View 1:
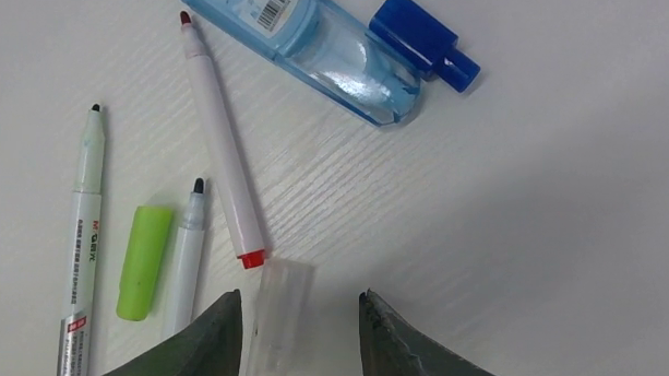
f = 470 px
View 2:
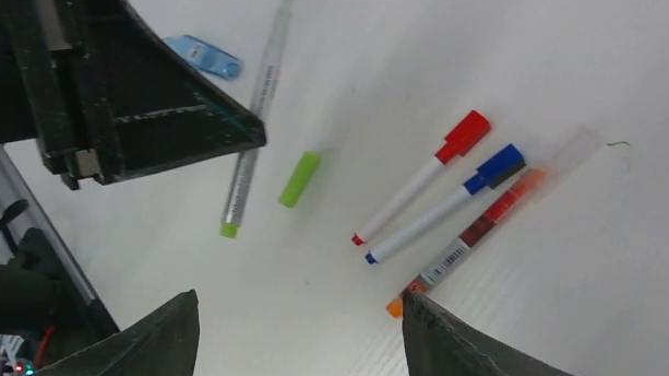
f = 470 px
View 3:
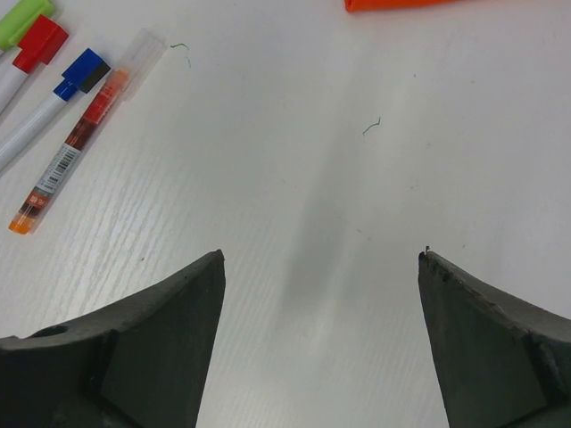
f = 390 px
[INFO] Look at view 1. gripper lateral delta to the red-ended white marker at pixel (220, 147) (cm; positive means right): -2.6
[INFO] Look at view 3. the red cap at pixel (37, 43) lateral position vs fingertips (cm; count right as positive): -16.4
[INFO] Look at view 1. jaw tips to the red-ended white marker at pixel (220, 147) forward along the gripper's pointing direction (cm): 4.2
